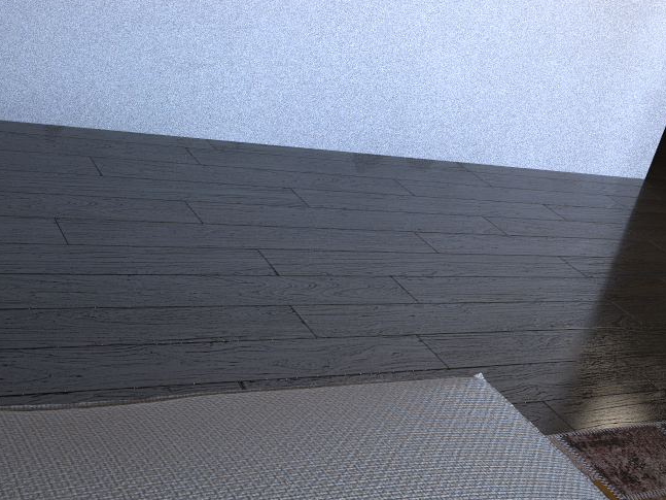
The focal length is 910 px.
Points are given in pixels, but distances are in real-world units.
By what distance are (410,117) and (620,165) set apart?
3.88ft

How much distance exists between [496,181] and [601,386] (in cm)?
153

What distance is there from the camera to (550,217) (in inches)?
129

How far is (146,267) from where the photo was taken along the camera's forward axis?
2.14 meters

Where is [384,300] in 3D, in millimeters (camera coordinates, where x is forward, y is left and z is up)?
(2276, -129, -126)

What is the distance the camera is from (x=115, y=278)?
205 centimetres

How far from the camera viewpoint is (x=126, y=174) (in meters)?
2.66

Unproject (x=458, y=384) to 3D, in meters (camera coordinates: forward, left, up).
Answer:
(1.22, -0.17, -0.18)

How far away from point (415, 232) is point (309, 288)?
64cm

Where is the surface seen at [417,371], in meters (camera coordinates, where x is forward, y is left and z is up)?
(1.97, -0.18, -0.27)

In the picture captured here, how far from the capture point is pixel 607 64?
12.4 ft

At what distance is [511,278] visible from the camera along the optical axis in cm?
262

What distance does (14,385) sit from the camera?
1.60 m

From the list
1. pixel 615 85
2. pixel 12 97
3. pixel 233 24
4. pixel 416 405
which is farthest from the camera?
pixel 615 85

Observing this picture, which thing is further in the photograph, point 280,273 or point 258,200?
point 258,200

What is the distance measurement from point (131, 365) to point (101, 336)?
11cm

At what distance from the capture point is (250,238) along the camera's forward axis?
8.00 feet

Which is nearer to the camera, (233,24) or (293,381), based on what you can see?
(293,381)

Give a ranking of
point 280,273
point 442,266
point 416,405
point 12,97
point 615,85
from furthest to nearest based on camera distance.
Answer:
point 615,85 → point 12,97 → point 442,266 → point 280,273 → point 416,405

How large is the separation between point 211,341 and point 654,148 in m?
2.89

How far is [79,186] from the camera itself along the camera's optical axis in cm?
250

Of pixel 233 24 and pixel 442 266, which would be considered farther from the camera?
pixel 233 24

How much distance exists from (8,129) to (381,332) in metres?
1.36
